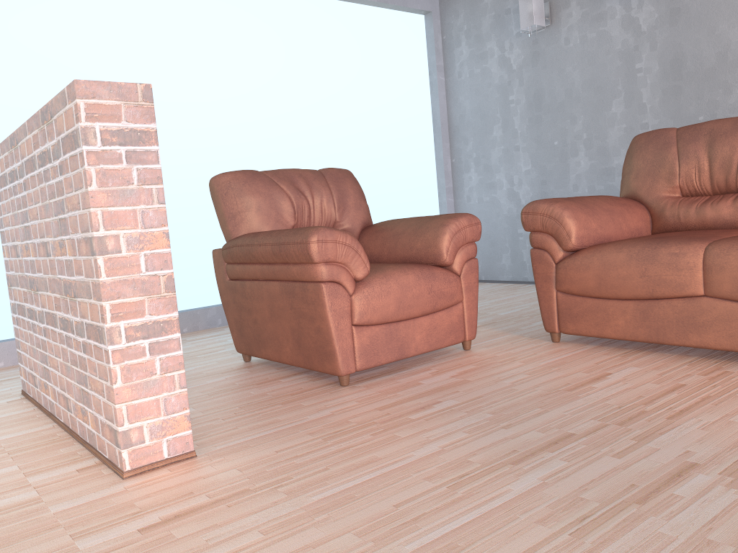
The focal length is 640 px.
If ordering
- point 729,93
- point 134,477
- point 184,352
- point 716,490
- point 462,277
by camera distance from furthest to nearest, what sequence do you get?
point 729,93
point 184,352
point 462,277
point 134,477
point 716,490

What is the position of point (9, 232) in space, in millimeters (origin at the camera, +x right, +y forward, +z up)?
(-1464, 2599, 177)

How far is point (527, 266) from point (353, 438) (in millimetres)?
3530

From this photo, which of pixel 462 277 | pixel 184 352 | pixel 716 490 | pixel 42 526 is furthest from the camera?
pixel 184 352

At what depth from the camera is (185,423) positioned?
71.9 inches

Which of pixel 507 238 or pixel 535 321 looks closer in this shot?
pixel 535 321

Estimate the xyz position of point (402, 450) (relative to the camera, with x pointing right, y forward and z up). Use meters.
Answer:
(0.09, 1.75, -0.48)

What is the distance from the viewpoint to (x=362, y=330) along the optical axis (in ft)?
8.18

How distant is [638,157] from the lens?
324 cm

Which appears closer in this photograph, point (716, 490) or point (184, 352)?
point (716, 490)

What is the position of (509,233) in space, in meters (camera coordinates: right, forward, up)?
(1.15, 5.20, 0.35)

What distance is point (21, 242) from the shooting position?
7.92 feet

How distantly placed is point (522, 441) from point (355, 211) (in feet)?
5.84

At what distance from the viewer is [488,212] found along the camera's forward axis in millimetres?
5350

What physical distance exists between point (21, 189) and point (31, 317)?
50cm

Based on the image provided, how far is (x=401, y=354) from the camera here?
2.62 m

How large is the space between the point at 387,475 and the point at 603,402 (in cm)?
81

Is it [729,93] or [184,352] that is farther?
[729,93]

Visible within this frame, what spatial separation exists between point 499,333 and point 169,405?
74.2 inches

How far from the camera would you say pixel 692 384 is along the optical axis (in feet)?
6.93

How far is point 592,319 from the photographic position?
8.91 ft

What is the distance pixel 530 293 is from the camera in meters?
4.57

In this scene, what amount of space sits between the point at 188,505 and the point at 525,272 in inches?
158
